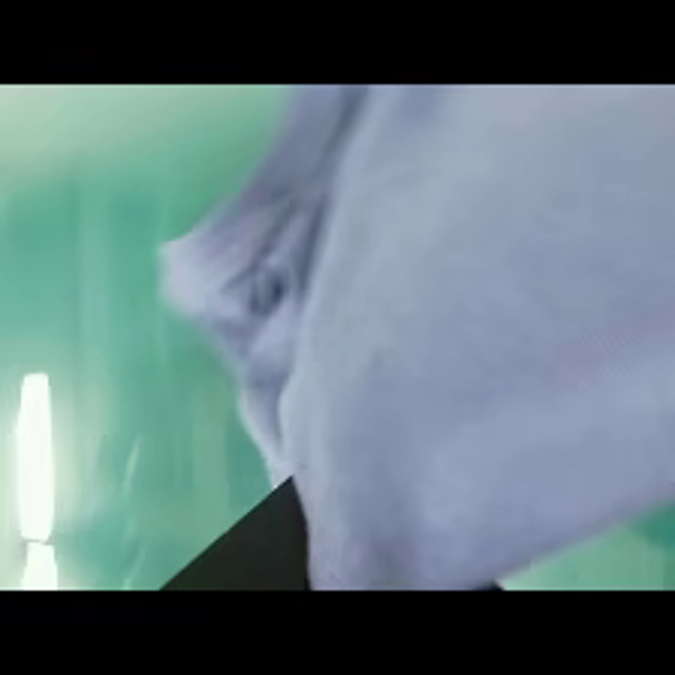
**Question:** Checking: how far is pixel (176,438) from my camera right now? Give it in cm. Number only.
**Answer:** 40.5

**Question:** Checking: how far is pixel (203,516) from my camera right now? Give it in cm. Number only.
**Answer:** 39.7

**Question:** Checking: how far is pixel (197,516) from my camera right now? Give it in cm. Number only.
**Answer:** 39.9

**Question:** Checking: how far is pixel (167,402) from my camera right now? Give it in cm. Number only.
**Answer:** 40.8

**Question:** Checking: how far is pixel (218,399) from my camera right now? Give it in cm. Number only.
**Answer:** 38.9

